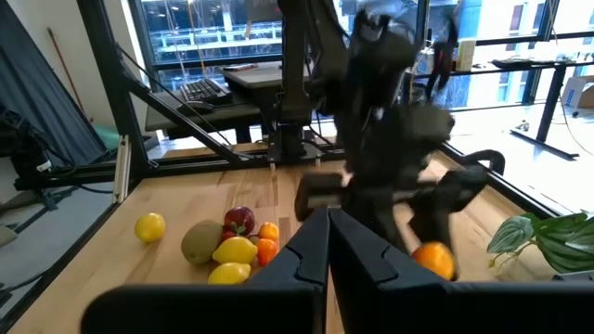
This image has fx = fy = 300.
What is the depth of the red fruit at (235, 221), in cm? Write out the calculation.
Physical size ~ 4.6 cm
Edges: (224, 221), (254, 221)
Size in pixels = 254 - 224 = 30 px
Depth = focal length * physical size / size in pixels = 300 * 4.6 / 30 = 46.0 cm
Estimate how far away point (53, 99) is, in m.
2.545
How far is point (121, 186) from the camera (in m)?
0.617
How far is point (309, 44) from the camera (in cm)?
39.7
